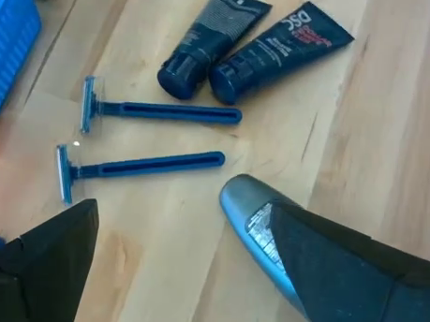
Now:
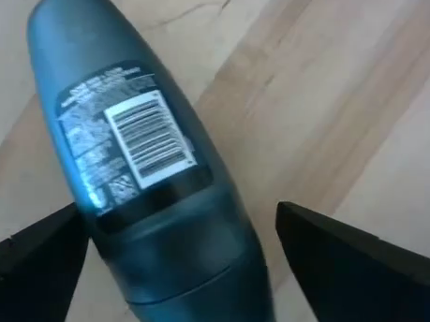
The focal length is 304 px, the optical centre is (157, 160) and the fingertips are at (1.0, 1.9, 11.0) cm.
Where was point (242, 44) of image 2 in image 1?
[320, 172]
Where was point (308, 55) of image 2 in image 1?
[360, 166]
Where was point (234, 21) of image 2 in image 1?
[311, 162]
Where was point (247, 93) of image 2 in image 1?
[334, 194]
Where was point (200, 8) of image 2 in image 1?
[290, 162]
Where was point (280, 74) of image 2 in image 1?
[349, 180]
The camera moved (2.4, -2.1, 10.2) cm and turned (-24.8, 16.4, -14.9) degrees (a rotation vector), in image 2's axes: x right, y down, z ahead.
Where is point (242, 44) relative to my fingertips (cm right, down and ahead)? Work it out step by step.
Match in image 1: (320, 172)
Lens distortion: small
Without the rotation = (320, 172) rotated by (24.8, -16.4, 14.9) degrees = (234, 71)
Disparity in y = 71 - 44 = 27 px
Pixels from centre = 71 - 160 = -89 px
Depth = (focal length * move down - pixels from centre * move ahead) / disparity = (304 * (-2.1) - (-89) * 10.2) / 27 = (-638.4 - (-907.8)) / 27 = 269.4 / 27 = 10.0 cm
Right of the camera = (x - centre x) * depth / focal length = (242 - 157) * 10.0 / 304 = 2.8 cm
Down from the camera = (y - centre y) * depth / focal length = (44 - 160) * 10.0 / 304 = -3.8 cm
From the fingertips = (right, down, depth) - fingertips = (2.8, -3.8, 10.0) - (1.0, 1.9, 11.0) = (1.8, -5.7, -1.0) cm
Between the fingers? no
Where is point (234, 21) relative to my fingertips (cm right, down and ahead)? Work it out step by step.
Match in image 1: (311, 162)
Lens distortion: small
Without the rotation = (311, 162) rotated by (24.8, -16.4, 14.9) degrees = (231, 59)
Disparity in y = 59 - 21 = 38 px
Pixels from centre = 59 - 160 = -101 px
Depth = (focal length * move down - pixels from centre * move ahead) / disparity = (304 * (-2.1) - (-101) * 10.2) / 38 = (-638.4 - (-1030.2)) / 38 = 391.8 / 38 = 10.3 cm
Right of the camera = (x - centre x) * depth / focal length = (234 - 157) * 10.3 / 304 = 2.6 cm
Down from the camera = (y - centre y) * depth / focal length = (21 - 160) * 10.3 / 304 = -4.7 cm
From the fingertips = (right, down, depth) - fingertips = (2.6, -4.7, 10.3) - (1.0, 1.9, 11.0) = (1.6, -6.6, -0.7) cm
Between the fingers? no
